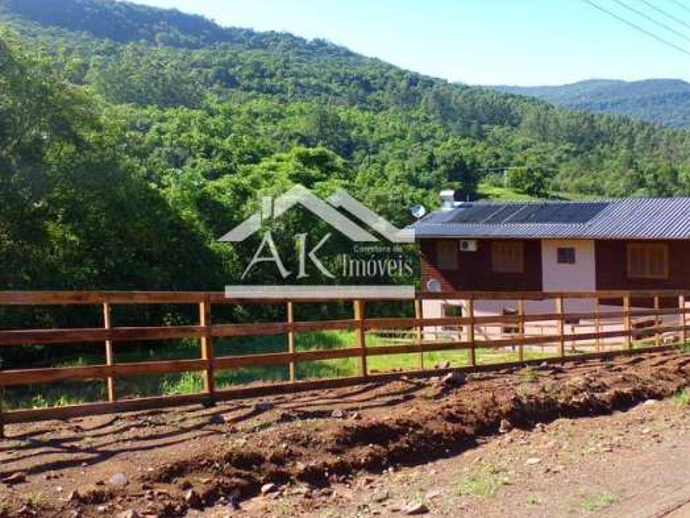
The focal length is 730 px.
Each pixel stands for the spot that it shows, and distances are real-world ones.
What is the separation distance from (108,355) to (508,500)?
3705mm

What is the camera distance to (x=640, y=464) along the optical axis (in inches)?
255

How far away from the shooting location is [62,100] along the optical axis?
17.9 meters

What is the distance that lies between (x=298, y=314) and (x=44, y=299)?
22.2 metres

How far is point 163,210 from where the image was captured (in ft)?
74.9

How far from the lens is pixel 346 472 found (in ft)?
19.6

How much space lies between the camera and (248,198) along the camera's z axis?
107 feet

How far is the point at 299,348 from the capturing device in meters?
18.4

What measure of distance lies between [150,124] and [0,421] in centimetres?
5594

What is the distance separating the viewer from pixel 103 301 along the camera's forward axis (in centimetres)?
652

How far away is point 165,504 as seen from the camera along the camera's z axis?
4927mm

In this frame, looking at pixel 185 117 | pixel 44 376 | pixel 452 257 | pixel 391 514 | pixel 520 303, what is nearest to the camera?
pixel 391 514

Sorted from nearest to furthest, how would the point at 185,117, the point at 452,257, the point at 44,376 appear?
the point at 44,376 < the point at 452,257 < the point at 185,117

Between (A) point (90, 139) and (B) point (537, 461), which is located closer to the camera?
(B) point (537, 461)

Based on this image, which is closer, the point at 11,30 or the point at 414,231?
the point at 11,30

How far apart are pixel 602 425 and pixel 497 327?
18.4m

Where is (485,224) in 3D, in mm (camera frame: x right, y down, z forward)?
(5740, -1409, 30056)

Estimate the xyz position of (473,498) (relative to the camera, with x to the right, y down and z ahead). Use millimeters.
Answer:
(953, 1781, 5502)

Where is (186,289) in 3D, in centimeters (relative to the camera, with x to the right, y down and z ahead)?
(-530, 101, 2415)

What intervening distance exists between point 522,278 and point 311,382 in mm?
22077

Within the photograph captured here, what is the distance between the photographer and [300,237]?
30.2 m

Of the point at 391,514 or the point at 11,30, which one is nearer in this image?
the point at 391,514

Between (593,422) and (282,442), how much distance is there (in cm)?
380
